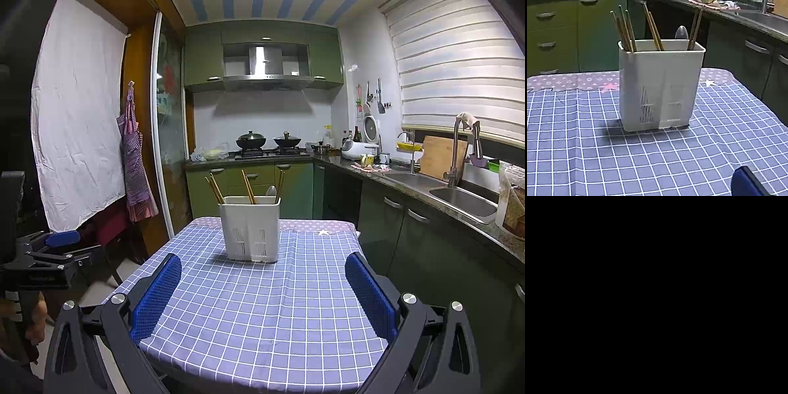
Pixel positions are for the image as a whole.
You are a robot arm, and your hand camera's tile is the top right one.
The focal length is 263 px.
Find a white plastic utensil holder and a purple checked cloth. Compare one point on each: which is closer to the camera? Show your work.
White plastic utensil holder: pixel (660, 86), depth ≈ 45.3 cm
Purple checked cloth: pixel (647, 193), depth ≈ 36.6 cm
Depths: 36.6 < 45.3
Closer to the camera: purple checked cloth
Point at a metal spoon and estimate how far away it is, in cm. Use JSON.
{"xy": [682, 33], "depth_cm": 47.8}
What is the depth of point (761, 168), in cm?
40.3
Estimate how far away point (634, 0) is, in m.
1.862
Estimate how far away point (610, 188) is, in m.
0.373
